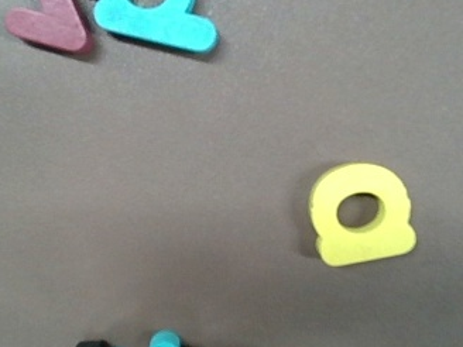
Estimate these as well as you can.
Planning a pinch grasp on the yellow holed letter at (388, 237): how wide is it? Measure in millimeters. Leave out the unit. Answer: 24
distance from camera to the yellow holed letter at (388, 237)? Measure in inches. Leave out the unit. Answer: 5.4
